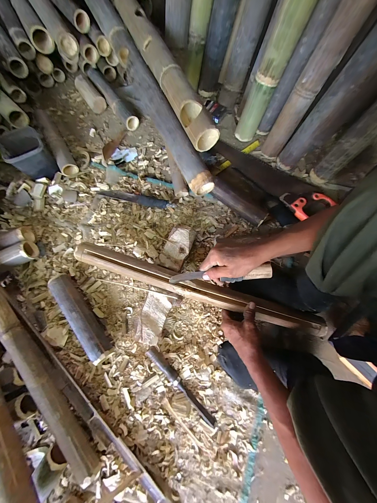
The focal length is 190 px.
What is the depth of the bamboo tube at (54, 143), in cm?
68.8
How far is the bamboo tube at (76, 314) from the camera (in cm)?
51.5
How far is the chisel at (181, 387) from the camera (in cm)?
47.3
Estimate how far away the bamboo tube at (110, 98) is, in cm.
73.4
